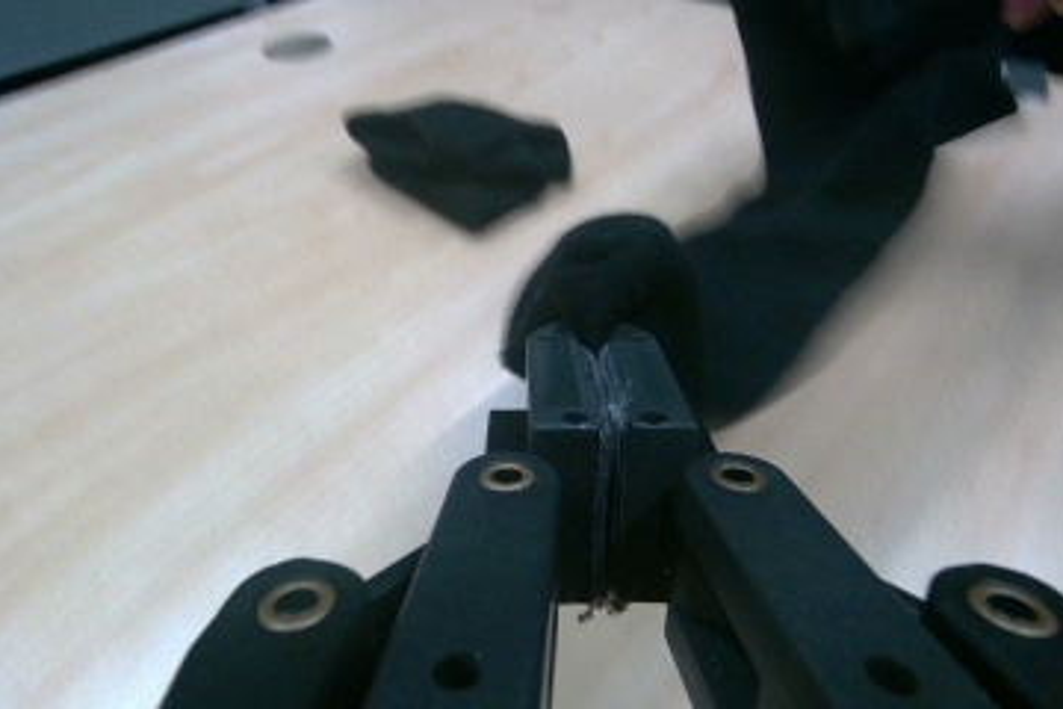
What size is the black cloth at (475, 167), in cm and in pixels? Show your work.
True size ≈ 10.4 cm
Edges: (348, 133), (545, 187)
Size in the image = √((545 − 348)² + (187 − 133)²) = 204 px
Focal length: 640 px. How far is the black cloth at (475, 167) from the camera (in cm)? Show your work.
Depth = focal length × true size / size in the image = 640 × 10.4 / 204 = 32.6 cm
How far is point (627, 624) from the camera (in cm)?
17.3
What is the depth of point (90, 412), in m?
0.232
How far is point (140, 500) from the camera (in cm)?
20.6
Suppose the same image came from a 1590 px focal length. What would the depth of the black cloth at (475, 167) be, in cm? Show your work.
Depth = focal length × true size / size in the image = 1590 × 10.4 / 204 = 81.1 cm
